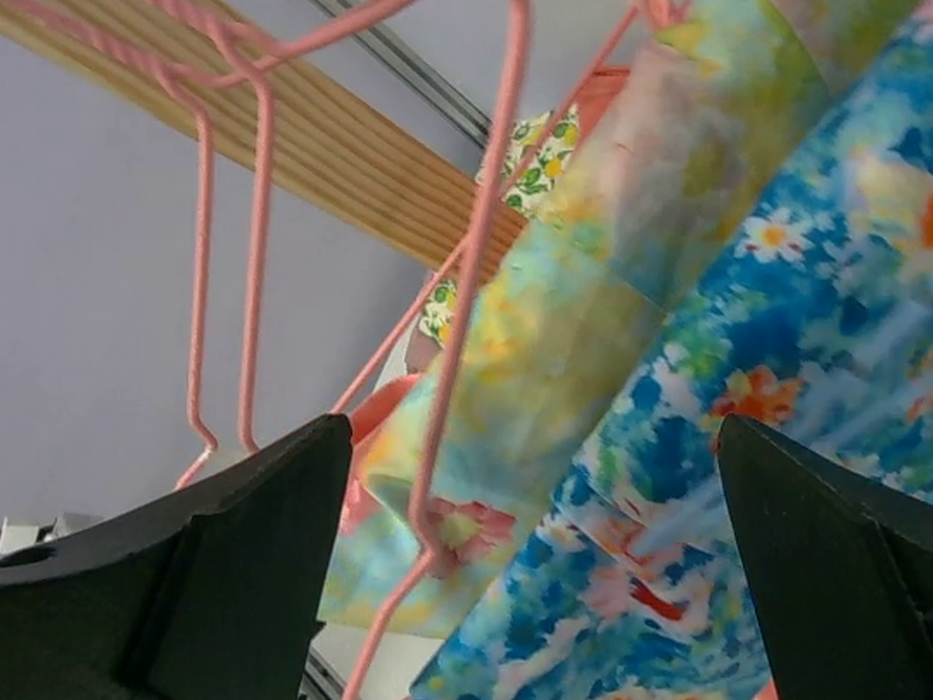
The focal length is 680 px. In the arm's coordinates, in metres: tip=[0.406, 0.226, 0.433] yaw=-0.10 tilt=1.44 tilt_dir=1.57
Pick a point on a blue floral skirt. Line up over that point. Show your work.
Blue floral skirt: at (811, 318)
Where the gripper would land: (704, 523)
Error right in the picture ≈ 0.049 m
Error up in the picture ≈ 0.048 m
Picture right, in the arm's axes = (cos(yaw), sin(yaw)) = (cos(-0.10), sin(-0.10)) = (0.995, -0.100)
Picture up, in the arm's axes = (-sin(yaw), cos(yaw)) = (0.100, 0.995)
Move = error right · picture right + error up · picture up = 0.049 · (0.995, -0.100) + 0.048 · (0.100, 0.995) = (0.054, 0.043) m
New position = tip + move = (0.406, 0.226) + (0.054, 0.043) = (0.460, 0.269) m
Length of the move = √(0.054² + 0.043²) = 0.069 m
Already lined up (within 0.02 m)? 0.069 ≥ 0.02, so no
